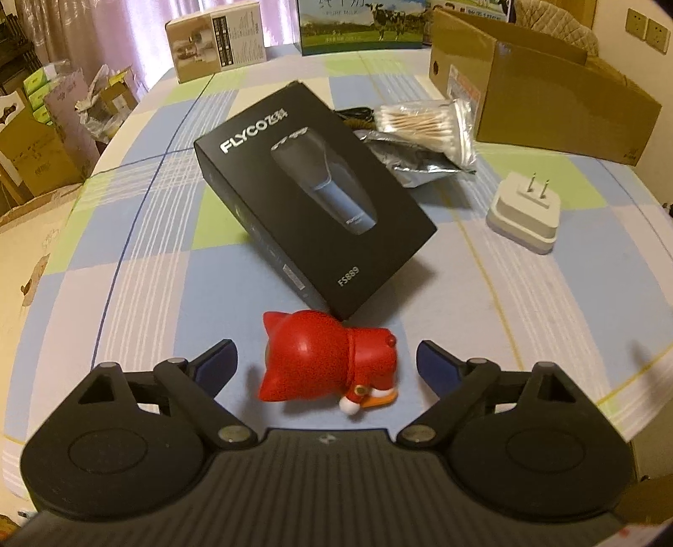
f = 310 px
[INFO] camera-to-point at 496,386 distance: 0.085 m
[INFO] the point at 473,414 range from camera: 0.072 m
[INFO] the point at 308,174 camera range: 0.163 m
